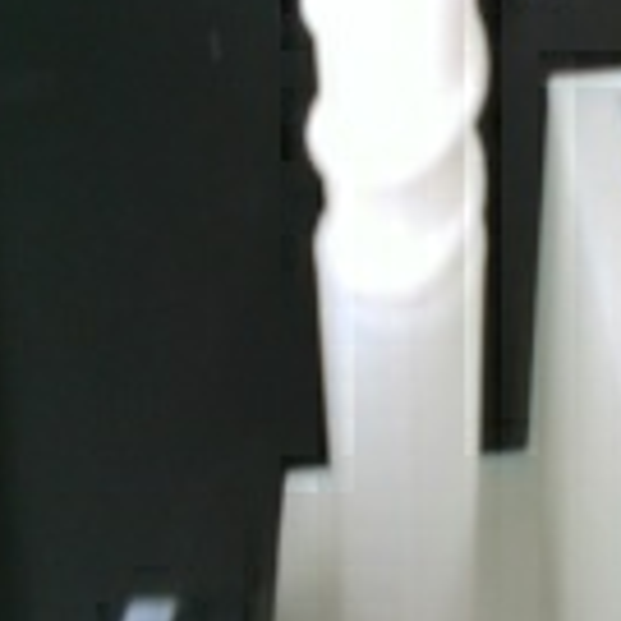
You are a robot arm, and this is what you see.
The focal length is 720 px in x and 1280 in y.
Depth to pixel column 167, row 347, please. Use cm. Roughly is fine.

19 centimeters

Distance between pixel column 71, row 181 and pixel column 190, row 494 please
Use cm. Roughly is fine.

7 centimeters

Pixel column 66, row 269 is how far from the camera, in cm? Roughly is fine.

20 centimeters

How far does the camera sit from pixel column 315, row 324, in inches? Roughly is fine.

7 inches

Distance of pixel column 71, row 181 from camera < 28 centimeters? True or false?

True

